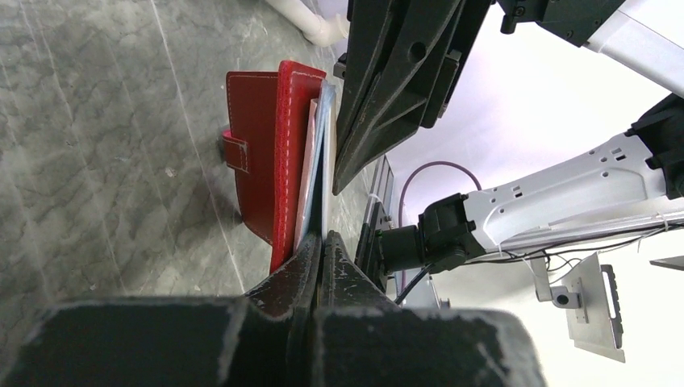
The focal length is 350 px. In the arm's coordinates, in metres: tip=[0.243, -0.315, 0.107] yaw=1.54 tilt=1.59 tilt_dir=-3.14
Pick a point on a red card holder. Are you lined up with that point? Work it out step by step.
Red card holder: at (283, 109)
Where the gripper would land, going straight down: (165, 280)
Error right in the image ≈ -0.050 m (measured parallel to the ground, though from here the point appears right of the landing spot)
Error up in the image ≈ 0.024 m
Image right, in the arm's axes = (cos(yaw), sin(yaw)) = (cos(1.54), sin(1.54)) = (0.031, 1.000)
Image up, in the arm's axes = (-sin(yaw), cos(yaw)) = (-1.000, 0.031)
Move = error right · image right + error up · image up = -0.050 · (0.031, 1.000) + 0.024 · (-1.000, 0.031) = (-0.026, -0.049) m
Target = tip + move = (0.243, -0.315) + (-0.026, -0.049) = (0.217, -0.364) m
Distance to move = √((-0.026)² + (-0.049)²) = 0.055 m
Lined up (within 0.02 m)? 0.055 ≥ 0.02, so no
